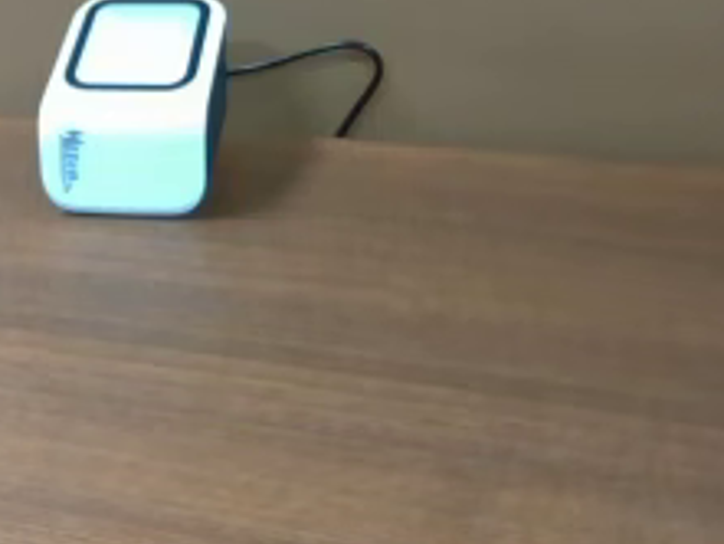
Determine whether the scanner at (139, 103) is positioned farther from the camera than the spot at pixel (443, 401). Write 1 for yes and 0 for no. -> 1
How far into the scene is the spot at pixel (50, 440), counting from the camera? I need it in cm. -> about 39.6 centimetres
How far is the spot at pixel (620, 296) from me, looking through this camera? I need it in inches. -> about 19.4 inches
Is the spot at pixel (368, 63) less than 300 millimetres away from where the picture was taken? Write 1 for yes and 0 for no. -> 0
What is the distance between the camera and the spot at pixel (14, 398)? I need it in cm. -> about 41.7 centimetres
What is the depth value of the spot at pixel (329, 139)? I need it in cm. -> about 63.7 centimetres
